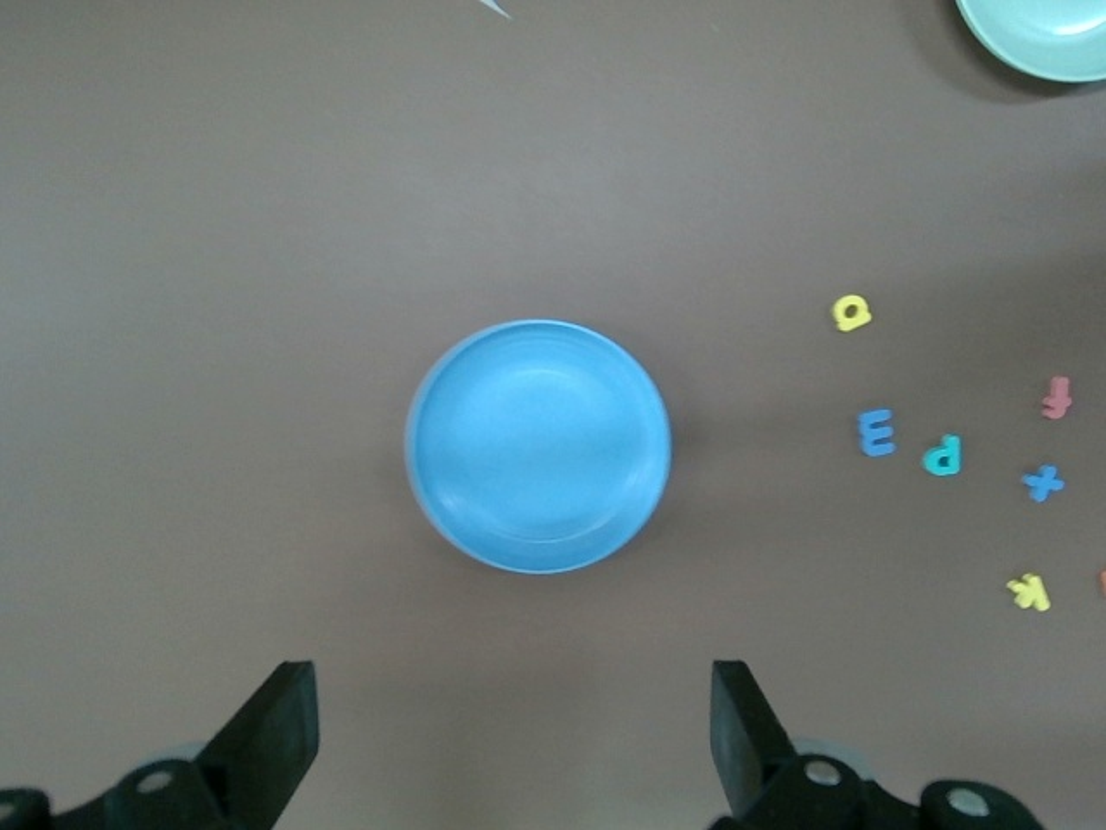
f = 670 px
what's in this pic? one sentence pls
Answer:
A round blue plate sits on a plain grey-brown surface, with small colourful letter-shaped pieces to its right and two black gripper fingers at the bottom.
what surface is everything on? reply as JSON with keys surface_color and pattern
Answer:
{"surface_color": "grey-brown", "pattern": "plain"}
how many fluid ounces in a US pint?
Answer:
There are 16 US fluid ounces in a US pint.
For my lab report, what is the width of the blue plate at column 538, row 445? I need it in centimeters. Roughly is fine. Tell me briefly.
Answer:
My estimate is 20 centimeters.
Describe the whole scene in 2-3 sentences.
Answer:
The view looks down on a plain grey-brown surface with a blue plate near the middle and part of a turquoise dish in the top right corner. Small letter-like pieces in yellow, blue, teal and reddish pink are scattered on the right side. Two dark gripper fingers reach in from the bottom edge.
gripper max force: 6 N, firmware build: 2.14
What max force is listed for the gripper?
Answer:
6 N
